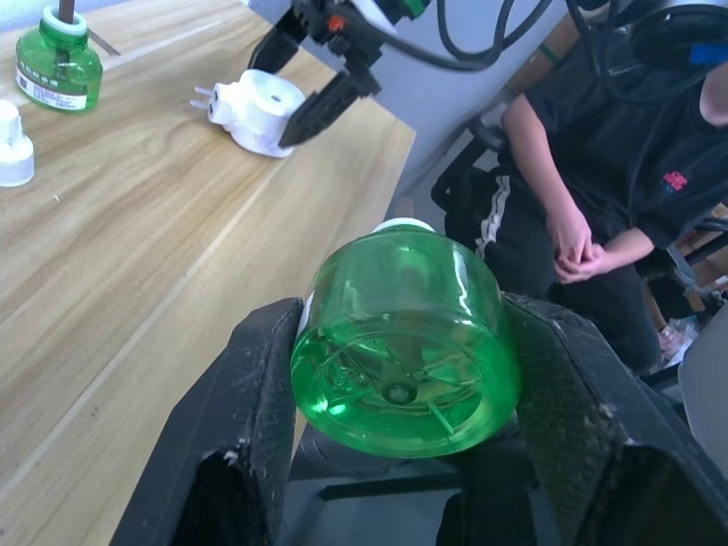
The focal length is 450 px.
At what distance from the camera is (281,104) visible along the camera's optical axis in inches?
14.25

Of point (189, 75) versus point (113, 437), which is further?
point (189, 75)

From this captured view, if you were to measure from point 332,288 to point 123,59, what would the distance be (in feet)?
1.23

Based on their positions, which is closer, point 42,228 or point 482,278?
point 482,278

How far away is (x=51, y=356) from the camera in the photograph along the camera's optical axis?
0.686 ft

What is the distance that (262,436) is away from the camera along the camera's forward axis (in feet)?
0.20

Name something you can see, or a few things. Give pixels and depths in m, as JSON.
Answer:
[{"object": "person", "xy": [592, 171], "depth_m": 0.936}]

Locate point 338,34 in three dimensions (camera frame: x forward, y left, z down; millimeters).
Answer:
(296, 17, -156)

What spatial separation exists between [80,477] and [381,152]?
40.5 cm

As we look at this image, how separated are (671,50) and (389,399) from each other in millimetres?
290

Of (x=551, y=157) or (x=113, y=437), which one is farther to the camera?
(x=551, y=157)

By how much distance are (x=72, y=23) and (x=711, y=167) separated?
106.2cm

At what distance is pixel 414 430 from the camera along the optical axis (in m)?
0.09

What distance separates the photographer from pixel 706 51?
0.26 metres

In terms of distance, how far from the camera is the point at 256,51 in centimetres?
36.5

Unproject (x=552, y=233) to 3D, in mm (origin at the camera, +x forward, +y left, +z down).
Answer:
(906, -376, -78)

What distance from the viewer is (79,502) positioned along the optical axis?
0.18 meters

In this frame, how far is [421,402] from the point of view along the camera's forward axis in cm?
9.1
